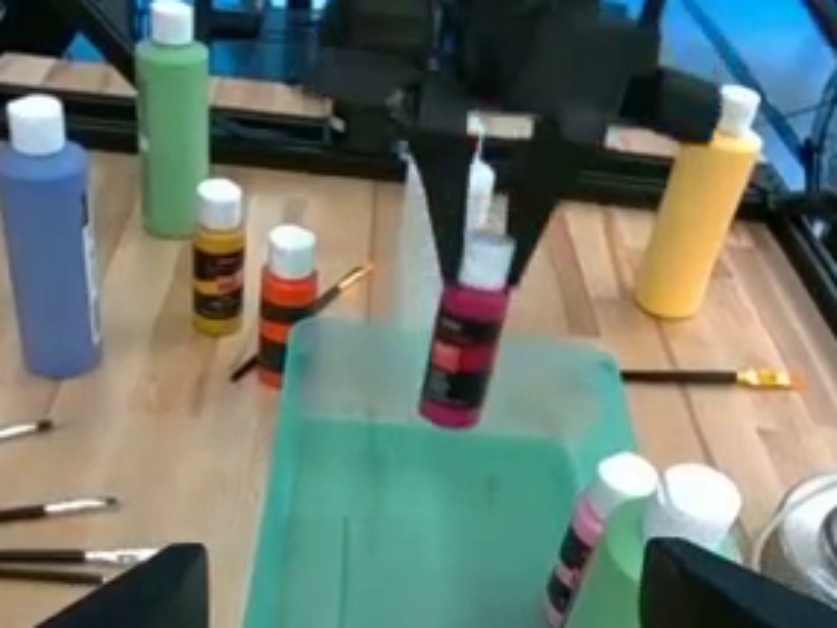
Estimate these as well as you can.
If the purple bottle at <39, 159> is dragged toward the small paint bottle at <474, 300>, which side of the purple bottle at <39, 159> trails, left or right? left
Were the wrist camera rolled upside down about its lens axis, would the small paint bottle at <474, 300> show up to the left or right of the purple bottle at <39, 159>? left
